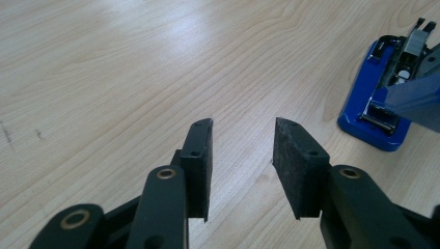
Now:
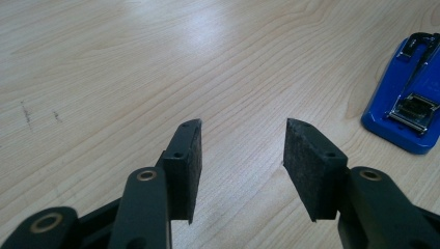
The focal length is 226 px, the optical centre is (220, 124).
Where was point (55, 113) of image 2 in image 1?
[37, 131]
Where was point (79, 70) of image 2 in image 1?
[60, 85]
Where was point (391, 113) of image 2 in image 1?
[363, 115]
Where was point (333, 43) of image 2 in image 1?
[309, 47]
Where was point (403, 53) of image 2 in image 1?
[373, 56]
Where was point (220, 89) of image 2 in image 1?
[203, 98]
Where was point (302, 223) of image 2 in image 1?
[286, 225]
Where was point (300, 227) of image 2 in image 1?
[284, 229]
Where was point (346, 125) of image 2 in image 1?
[323, 127]
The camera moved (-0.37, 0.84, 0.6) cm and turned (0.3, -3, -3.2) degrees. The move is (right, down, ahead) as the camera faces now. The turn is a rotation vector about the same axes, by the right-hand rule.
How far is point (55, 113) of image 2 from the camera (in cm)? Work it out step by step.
Match in image 1: (37, 131)
Lens distortion: small
With the camera's turn undone = (37, 131) rotated by (-0.3, 3, 3.2) degrees = (56, 122)
Shift in y = 122 - 113 = 9 px, too small to triangulate
Estimated depth ~ 19.7 cm
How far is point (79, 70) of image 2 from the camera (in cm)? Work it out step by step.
Match in image 1: (60, 85)
Lens distortion: small
With the camera's turn undone = (60, 85) rotated by (-0.3, 3, 3.2) degrees = (80, 79)
Shift in y = 79 - 70 = 9 px, too small to triangulate
Estimated depth ~ 22.7 cm
